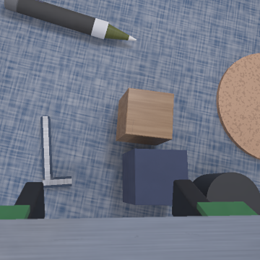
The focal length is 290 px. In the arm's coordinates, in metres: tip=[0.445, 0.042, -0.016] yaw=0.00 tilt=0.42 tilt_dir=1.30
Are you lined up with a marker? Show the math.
Marker: at (66, 19)
Where the gripper would land: (90, 193)
Error right in the picture ≈ -0.019 m
Error up in the picture ≈ 0.146 m
Picture right, in the arm's axes = (cos(yaw), sin(yaw)) = (cos(0.00), sin(0.00)) = (1.000, 0.000)
Picture up, in the arm's axes = (-sin(yaw), cos(yaw)) = (0.000, 1.000)
Move = error right * picture right + error up * picture up = -0.019 * (1.000, 0.000) + 0.146 * (0.000, 1.000) = (-0.019, 0.146) m
Goal = tip + move = (0.445, 0.042) + (-0.019, 0.146) = (0.426, 0.188) m
Length of the move = sqrt((-0.019)^2 + 0.146^2) = 0.147 m
Lined up (within 0.02 m)? 0.147 >= 0.02, so no
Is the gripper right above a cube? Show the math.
Cube: at (152, 175)
Where the gripper would land: (90, 193)
Error right in the picture ≈ 0.040 m
Error up in the picture ≈ 0.014 m
Picture right, in the arm's axes = (cos(yaw), sin(yaw)) = (cos(0.00), sin(0.00)) = (1.000, 0.000)
Picture up, in the arm's axes = (-sin(yaw), cos(yaw)) = (0.000, 1.000)
Move = error right * picture right + error up * picture up = 0.040 * (1.000, 0.000) + 0.014 * (0.000, 1.000) = (0.040, 0.014) m
Goal = tip + move = (0.445, 0.042) + (0.040, 0.014) = (0.485, 0.056) m
Length of the move = sqrt(0.040^2 + 0.014^2) = 0.042 m
Lined up (within 0.02 m)? 0.042 >= 0.02, so no
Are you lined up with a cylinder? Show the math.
Cylinder: at (230, 189)
Where the gripper would land: (90, 193)
Error right in the picture ≈ 0.101 m
Error up in the picture ≈ 0.002 m
Picture right, in the arm's axes = (cos(yaw), sin(yaw)) = (cos(0.00), sin(0.00)) = (1.000, 0.000)
Picture up, in the arm's axes = (-sin(yaw), cos(yaw)) = (0.000, 1.000)
Move = error right * picture right + error up * picture up = 0.101 * (1.000, 0.000) + 0.002 * (0.000, 1.000) = (0.101, 0.002) m
Goal = tip + move = (0.445, 0.042) + (0.101, 0.002) = (0.546, 0.044) m
Length of the move = sqrt(0.101^2 + 0.002^2) = 0.101 m
Lined up (within 0.02 m)? 0.101 >= 0.02, so no
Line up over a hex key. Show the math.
Hex key: at (48, 158)
Where the gripper would land: (90, 193)
Error right in the picture ≈ -0.034 m
Error up in the picture ≈ 0.029 m
Picture right, in the arm's axes = (cos(yaw), sin(yaw)) = (cos(0.00), sin(0.00)) = (1.000, 0.000)
Picture up, in the arm's axes = (-sin(yaw), cos(yaw)) = (0.000, 1.000)
Move = error right * picture right + error up * picture up = -0.034 * (1.000, 0.000) + 0.029 * (0.000, 1.000) = (-0.034, 0.029) m
Goal = tip + move = (0.445, 0.042) + (-0.034, 0.029) = (0.411, 0.071) m
Length of the move = sqrt((-0.034)^2 + 0.029^2) = 0.045 m
Lined up to begin with (within 0.02 m)? 0.045 >= 0.02, so no
